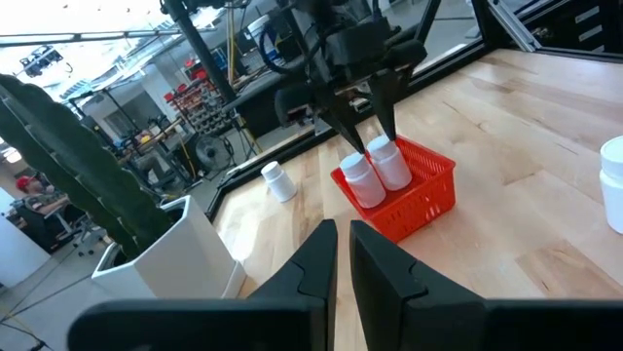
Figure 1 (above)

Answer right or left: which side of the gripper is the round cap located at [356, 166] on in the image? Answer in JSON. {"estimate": "right"}
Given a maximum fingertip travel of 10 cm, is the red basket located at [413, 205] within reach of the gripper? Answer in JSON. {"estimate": false}
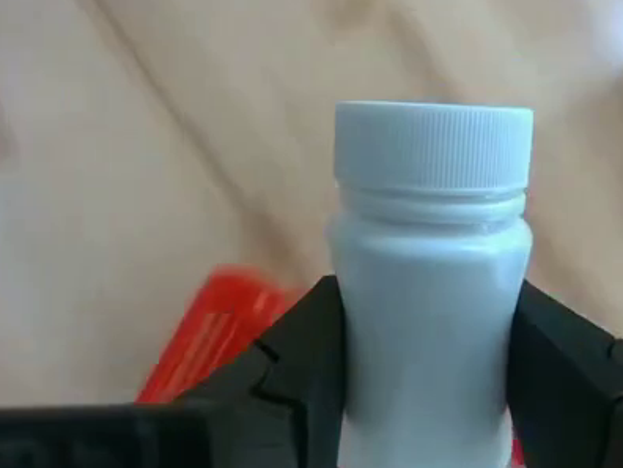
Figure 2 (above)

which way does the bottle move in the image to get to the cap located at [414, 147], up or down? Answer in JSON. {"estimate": "up"}
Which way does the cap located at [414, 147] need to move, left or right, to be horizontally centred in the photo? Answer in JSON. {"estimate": "left"}
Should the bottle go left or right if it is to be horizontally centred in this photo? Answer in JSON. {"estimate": "left"}
